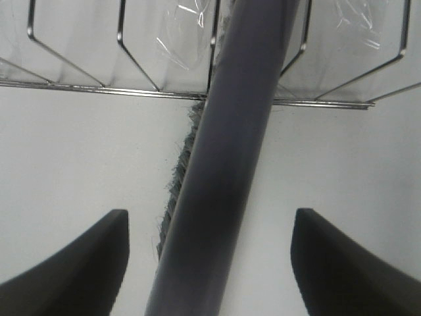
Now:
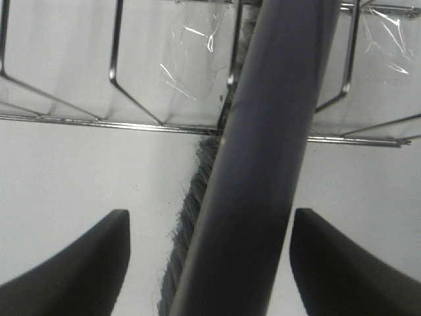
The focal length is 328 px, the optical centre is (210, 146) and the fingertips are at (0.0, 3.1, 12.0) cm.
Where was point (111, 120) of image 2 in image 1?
[114, 86]
